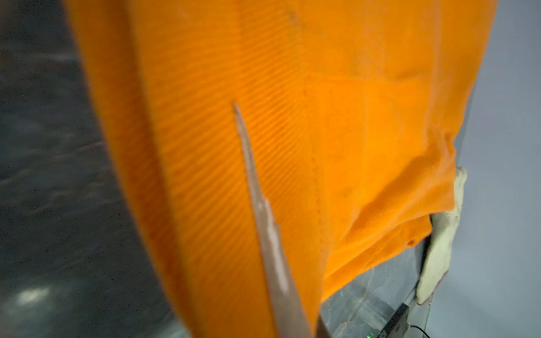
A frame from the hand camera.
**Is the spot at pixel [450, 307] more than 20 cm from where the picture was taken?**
Yes.

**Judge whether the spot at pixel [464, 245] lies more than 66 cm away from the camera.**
No.

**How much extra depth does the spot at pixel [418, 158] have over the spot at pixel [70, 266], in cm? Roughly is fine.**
10 cm.

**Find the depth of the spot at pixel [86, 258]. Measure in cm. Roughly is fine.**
6 cm.

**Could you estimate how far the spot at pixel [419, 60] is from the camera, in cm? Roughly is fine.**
13 cm.

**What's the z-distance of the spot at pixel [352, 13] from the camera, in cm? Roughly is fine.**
9 cm.

